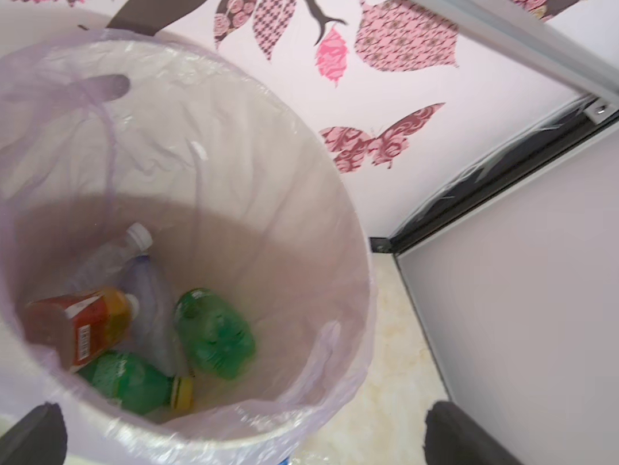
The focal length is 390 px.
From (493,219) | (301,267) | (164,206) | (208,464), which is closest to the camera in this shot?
(208,464)

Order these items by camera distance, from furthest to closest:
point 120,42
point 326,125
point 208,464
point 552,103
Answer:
point 552,103
point 326,125
point 120,42
point 208,464

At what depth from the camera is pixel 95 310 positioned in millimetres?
313

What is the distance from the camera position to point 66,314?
28.2 centimetres

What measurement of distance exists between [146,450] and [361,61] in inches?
16.13

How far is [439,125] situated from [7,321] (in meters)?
0.593

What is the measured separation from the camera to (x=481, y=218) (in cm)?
76.9

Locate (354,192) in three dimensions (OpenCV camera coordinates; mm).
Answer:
(74, -69, 712)

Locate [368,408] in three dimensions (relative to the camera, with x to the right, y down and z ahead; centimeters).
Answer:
(8.2, 24.5, 62.2)

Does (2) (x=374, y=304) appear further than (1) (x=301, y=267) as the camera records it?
No

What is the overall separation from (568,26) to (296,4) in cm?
33.4

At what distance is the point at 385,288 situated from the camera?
0.776 metres

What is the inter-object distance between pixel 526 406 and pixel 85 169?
73.9 cm

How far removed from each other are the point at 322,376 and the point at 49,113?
0.236m

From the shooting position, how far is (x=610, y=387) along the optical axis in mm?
636

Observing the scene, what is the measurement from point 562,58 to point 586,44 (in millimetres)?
87

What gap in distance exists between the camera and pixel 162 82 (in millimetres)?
293

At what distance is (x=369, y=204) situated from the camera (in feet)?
2.498

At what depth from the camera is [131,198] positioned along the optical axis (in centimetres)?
39.2

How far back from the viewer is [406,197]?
79.1 centimetres

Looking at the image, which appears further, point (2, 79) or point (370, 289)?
point (370, 289)

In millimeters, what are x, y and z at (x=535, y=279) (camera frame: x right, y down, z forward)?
(355, 68, 705)

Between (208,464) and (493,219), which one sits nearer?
(208,464)
